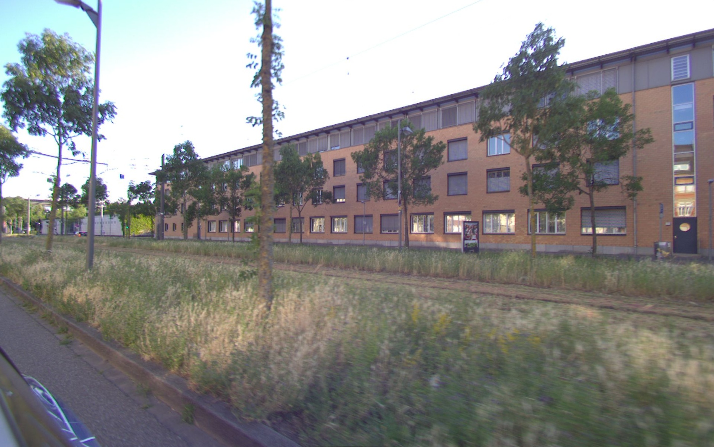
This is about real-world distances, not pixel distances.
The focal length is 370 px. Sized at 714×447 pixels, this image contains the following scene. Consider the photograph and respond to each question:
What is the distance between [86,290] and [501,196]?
30.5 m

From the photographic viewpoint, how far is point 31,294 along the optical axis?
791 cm

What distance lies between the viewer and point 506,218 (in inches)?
1245

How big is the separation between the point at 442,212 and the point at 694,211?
57.6 ft

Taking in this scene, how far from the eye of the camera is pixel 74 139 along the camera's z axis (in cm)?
1378

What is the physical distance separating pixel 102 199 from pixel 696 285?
5503 cm

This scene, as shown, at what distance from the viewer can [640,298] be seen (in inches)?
343

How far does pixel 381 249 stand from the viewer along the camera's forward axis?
16315mm

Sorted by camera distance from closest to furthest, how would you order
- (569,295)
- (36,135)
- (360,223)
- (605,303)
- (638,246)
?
(605,303) < (569,295) < (36,135) < (638,246) < (360,223)

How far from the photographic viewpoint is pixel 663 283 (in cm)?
879

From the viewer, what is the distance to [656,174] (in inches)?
981

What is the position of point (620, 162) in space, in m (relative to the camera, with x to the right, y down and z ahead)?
(19.03, -4.09, 26.25)

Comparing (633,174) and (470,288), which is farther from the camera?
(633,174)

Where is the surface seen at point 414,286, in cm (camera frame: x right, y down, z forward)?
(180, 180, 1064)

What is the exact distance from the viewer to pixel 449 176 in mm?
34907

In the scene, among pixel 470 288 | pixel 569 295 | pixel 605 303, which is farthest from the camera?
pixel 470 288

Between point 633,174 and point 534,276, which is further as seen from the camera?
point 633,174

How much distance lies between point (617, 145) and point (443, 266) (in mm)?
16946

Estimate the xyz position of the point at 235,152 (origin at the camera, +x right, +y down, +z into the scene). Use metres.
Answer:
(-18.36, -10.65, 58.90)

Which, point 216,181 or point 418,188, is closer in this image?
point 418,188

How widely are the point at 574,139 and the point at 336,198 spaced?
93.2ft

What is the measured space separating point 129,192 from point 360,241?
24798mm

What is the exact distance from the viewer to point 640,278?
9.10m
